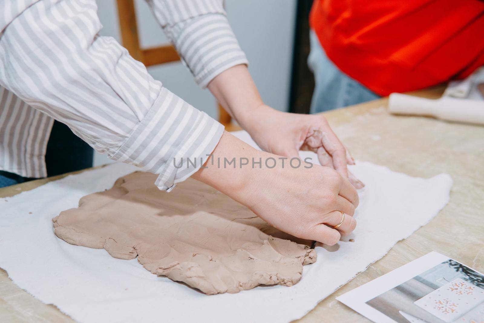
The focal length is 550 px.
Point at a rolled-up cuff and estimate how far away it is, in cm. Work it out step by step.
Location: (171, 141)
Edge pixels: (116, 160), (212, 118)
Span in pixels = √((212 − 116)² + (160 − 118)²) = 105 px
True span ≈ 10.5 cm
Distance from the camera = focal length × true span / span in pixels = 550 × 10.5 / 105 = 55.0 cm
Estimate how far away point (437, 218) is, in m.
0.71
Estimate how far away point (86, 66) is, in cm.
52.0
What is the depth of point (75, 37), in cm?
52.3
